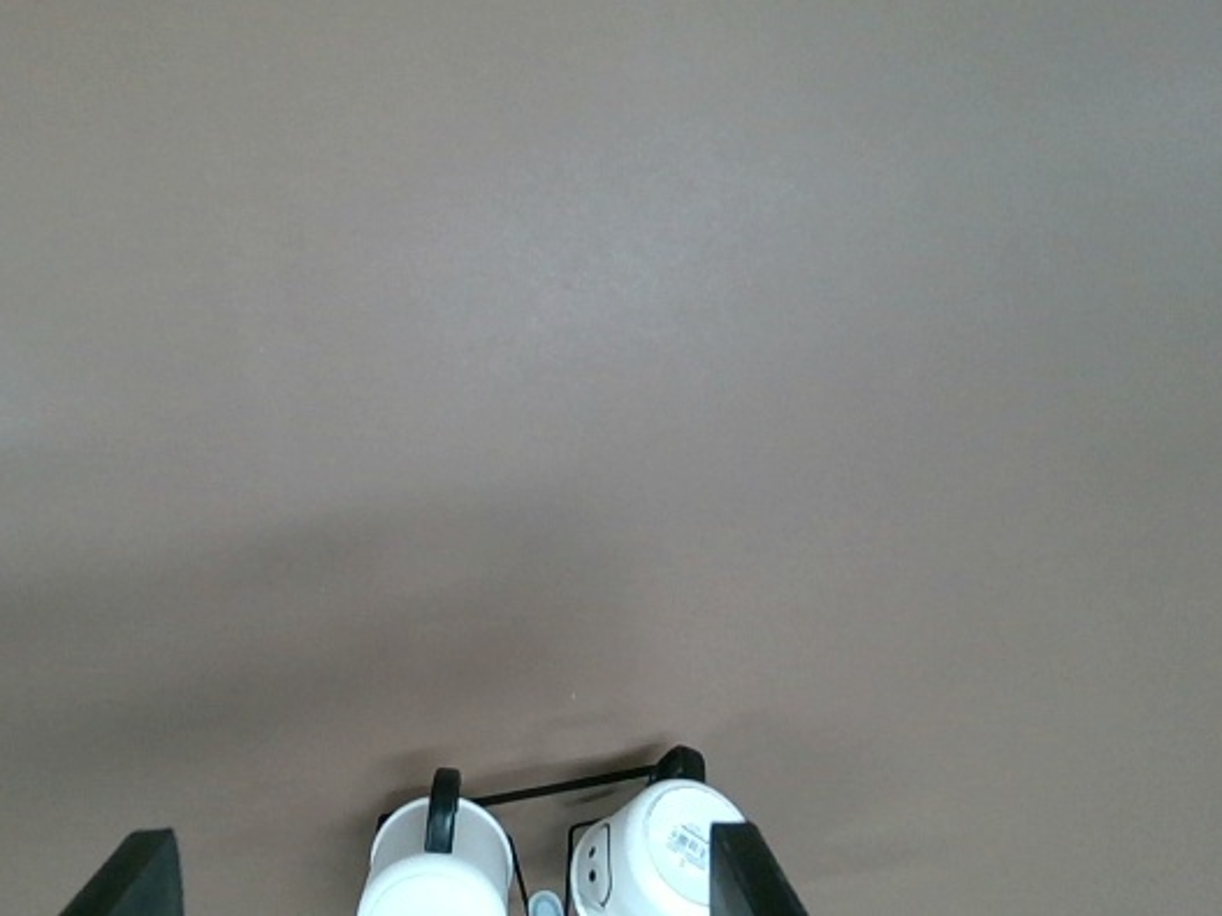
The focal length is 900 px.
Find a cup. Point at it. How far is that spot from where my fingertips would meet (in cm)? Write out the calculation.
Where the fingertips would meet: at (447, 840), depth ≈ 16.4 cm
Cup: at (432, 914), depth ≈ 51.2 cm
Forward = object depth − fingertip depth = 51.2 − 16.4 = 34.8 cm
Right of the fingertips ≈ -3.2 cm
Down from the fingertips ≈ 17.0 cm
Total distance = √(forward² + right² + down²) = √(34.8² + (-3.2)² + 17.0²) = 38.9 cm
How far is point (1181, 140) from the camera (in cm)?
58.8
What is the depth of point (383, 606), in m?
0.632
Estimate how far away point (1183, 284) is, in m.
0.604
